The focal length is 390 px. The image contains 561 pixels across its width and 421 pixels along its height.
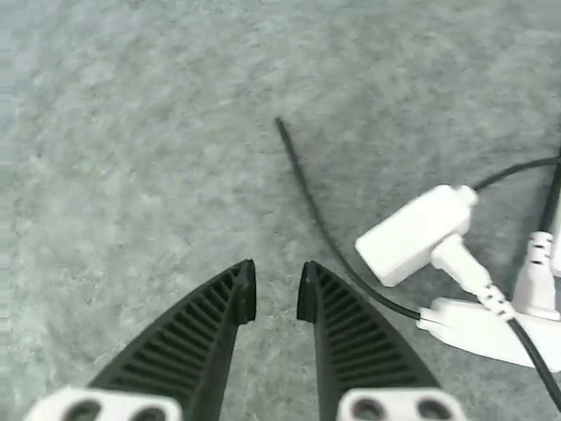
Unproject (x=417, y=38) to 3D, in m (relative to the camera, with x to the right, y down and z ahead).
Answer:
(0.070, -0.094, 0.215)

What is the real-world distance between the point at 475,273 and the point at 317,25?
153 mm

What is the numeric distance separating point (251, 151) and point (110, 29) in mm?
113

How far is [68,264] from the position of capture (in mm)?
217

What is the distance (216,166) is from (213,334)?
0.442ft

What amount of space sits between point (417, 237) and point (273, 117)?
0.101 meters

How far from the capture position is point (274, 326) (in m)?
0.203

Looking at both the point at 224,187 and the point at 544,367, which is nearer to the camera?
the point at 544,367

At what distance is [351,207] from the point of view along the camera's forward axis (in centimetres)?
20.8

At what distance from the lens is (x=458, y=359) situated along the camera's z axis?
0.194 meters

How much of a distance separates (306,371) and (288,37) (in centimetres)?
17.9

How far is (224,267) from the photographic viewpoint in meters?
0.209

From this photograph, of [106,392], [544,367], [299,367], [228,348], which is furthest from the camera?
[299,367]

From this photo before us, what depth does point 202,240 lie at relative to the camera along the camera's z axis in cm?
21.2

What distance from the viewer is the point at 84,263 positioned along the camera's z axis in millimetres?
216

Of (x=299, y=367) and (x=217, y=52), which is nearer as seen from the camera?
(x=299, y=367)

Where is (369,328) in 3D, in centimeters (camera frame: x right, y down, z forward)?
(2.0, 2.9, 9.7)

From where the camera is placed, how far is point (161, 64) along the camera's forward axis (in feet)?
0.744

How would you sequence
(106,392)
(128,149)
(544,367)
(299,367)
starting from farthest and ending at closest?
(128,149) > (299,367) > (544,367) > (106,392)

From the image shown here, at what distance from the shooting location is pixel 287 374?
20.0 centimetres

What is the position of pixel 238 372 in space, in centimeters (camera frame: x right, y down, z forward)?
(-2.6, 8.2, 20.2)

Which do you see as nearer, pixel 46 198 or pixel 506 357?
pixel 506 357

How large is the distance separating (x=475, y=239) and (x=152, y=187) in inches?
6.80
